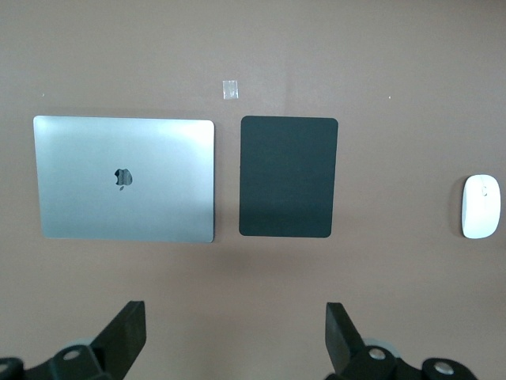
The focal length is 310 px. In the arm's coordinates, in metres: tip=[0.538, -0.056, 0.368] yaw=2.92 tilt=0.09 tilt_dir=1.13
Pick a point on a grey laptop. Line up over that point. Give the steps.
Grey laptop: at (122, 178)
Where the gripper would land: (254, 190)
Offset right in the image ≈ -0.225 m
Offset up in the image ≈ 0.026 m
Image right, in the arm's axes = (cos(yaw), sin(yaw)) = (cos(2.92), sin(2.92)) = (-0.976, 0.220)
Image up, in the arm's axes = (-sin(yaw), cos(yaw)) = (-0.220, -0.976)
Move = offset right × image right + offset up × image up = -0.225 × (-0.976, 0.220) + 0.026 × (-0.220, -0.976) = (0.214, -0.075) m
Goal = tip + move = (0.538, -0.056) + (0.214, -0.075) = (0.752, -0.131) m
Distance to move = √(0.214² + (-0.075)²) = 0.227 m
Lined up already (within 0.02 m)? 0.227 ≥ 0.02, so no
